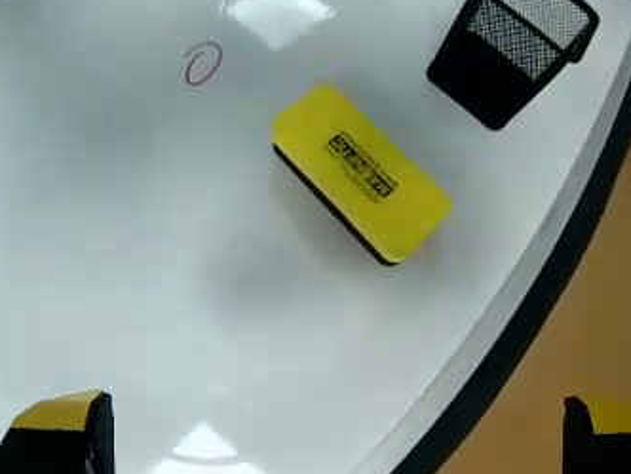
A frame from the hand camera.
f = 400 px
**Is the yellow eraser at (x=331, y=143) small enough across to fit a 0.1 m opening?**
Yes.

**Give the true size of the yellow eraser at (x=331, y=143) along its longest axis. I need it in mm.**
About 110 mm.

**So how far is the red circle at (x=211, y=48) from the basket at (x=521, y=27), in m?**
About 0.212 m.

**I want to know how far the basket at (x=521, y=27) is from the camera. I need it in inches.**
About 7.6 in.

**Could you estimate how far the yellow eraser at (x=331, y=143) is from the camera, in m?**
About 0.226 m.

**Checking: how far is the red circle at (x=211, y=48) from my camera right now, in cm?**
About 26.5 cm.

